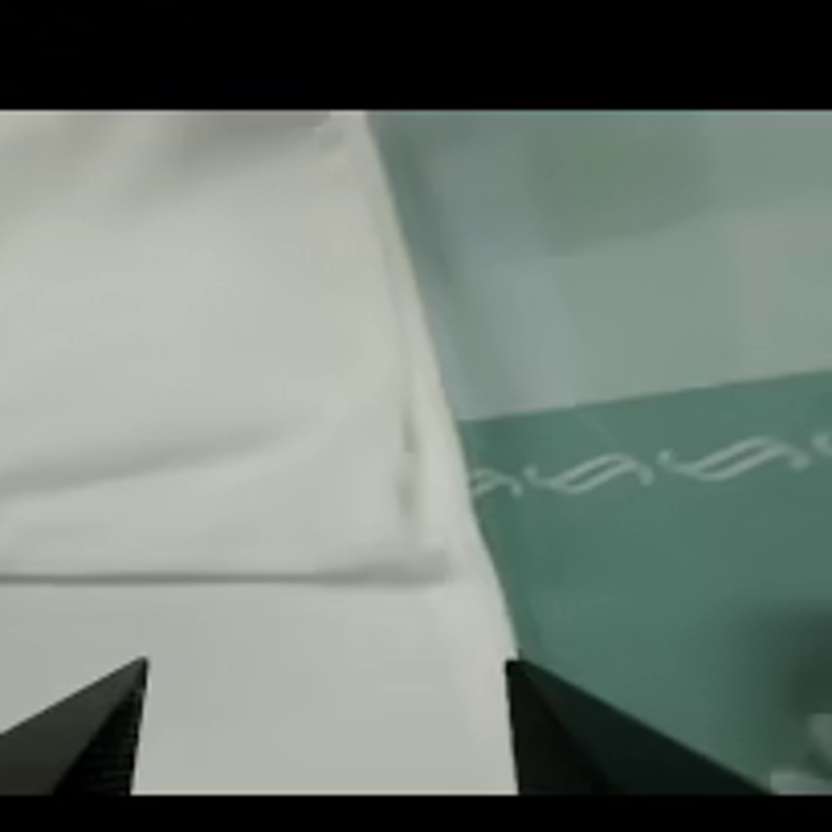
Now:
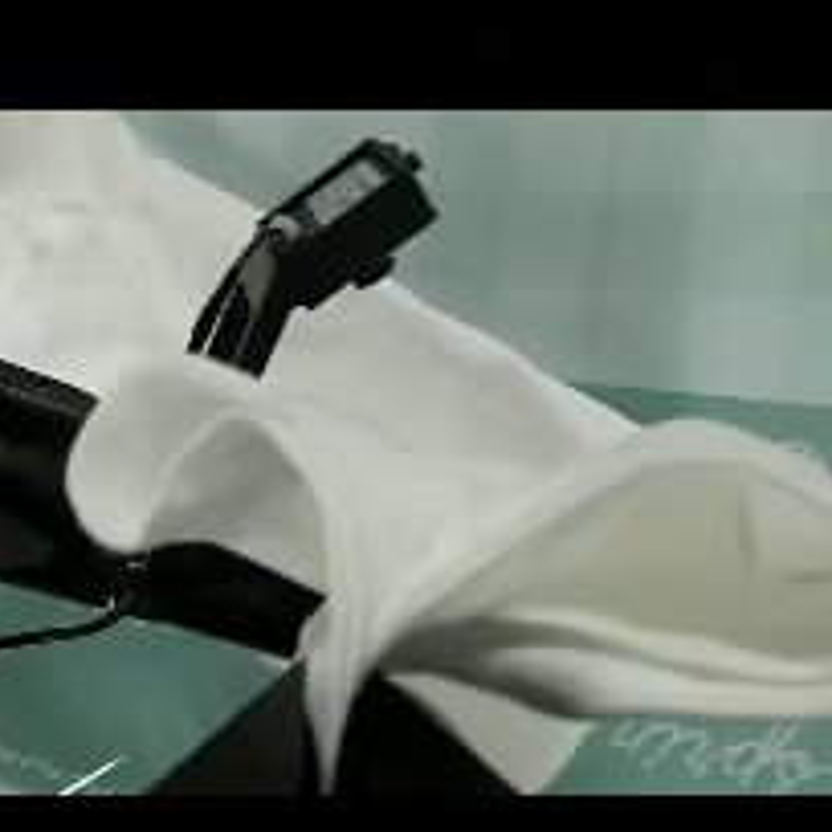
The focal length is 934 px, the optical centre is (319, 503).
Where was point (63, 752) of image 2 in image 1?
out of view
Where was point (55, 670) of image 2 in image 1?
out of view
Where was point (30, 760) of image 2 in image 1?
out of view
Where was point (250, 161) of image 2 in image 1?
out of view
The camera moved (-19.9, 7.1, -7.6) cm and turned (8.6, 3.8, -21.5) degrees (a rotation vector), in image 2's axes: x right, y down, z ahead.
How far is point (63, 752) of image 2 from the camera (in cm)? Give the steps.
Same point in image 1: out of view, so can't triangulate
Estimated depth ≈ 53.8 cm
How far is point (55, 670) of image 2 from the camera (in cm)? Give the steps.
Same point in image 1: out of view, so can't triangulate
Estimated depth ≈ 54.1 cm
